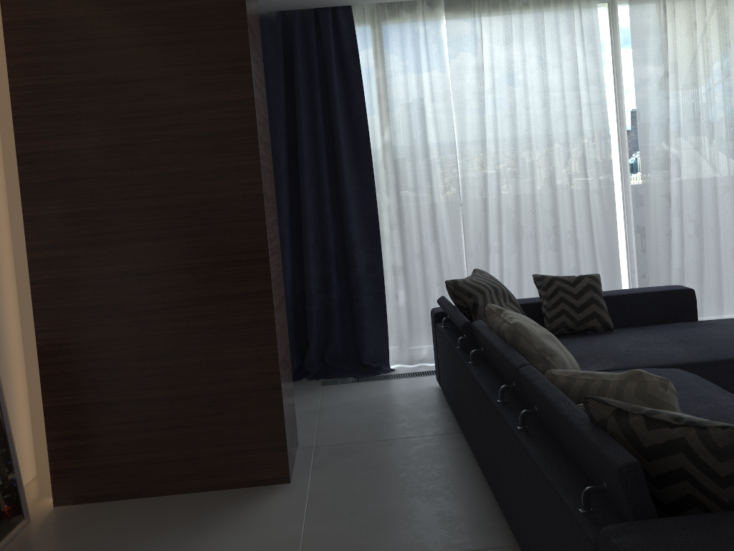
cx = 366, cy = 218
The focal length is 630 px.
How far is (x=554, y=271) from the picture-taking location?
14.9 feet

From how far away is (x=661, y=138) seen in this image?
4.47 m

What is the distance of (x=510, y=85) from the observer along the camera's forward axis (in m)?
4.46

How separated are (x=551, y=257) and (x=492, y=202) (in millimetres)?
583

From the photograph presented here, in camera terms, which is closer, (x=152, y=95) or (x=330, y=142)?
(x=152, y=95)

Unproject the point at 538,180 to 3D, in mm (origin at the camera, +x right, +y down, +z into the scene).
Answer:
(1237, -277, 4561)

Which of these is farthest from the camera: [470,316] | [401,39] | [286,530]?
[401,39]

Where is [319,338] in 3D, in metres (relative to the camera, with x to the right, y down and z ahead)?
(-0.34, 0.84, 4.46)

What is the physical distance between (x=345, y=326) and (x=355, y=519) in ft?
6.87

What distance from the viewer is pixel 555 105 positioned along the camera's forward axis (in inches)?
179

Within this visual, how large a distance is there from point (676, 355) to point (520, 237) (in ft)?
4.98

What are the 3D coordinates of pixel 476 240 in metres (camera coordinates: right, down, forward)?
(0.79, 0.16, 4.55)

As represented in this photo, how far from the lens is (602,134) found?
14.9 feet

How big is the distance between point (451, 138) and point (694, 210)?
1.81 meters

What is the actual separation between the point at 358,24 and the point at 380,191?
1.19m

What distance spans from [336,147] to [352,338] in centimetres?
135

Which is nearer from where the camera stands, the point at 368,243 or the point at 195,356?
the point at 195,356

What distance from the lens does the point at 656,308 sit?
391 centimetres

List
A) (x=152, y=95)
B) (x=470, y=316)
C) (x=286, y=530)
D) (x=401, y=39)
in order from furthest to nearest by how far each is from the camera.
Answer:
(x=401, y=39)
(x=470, y=316)
(x=152, y=95)
(x=286, y=530)

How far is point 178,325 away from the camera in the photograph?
9.10 ft

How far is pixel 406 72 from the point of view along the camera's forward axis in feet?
14.6

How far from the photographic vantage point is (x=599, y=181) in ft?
14.8

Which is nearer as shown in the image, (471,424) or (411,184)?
(471,424)
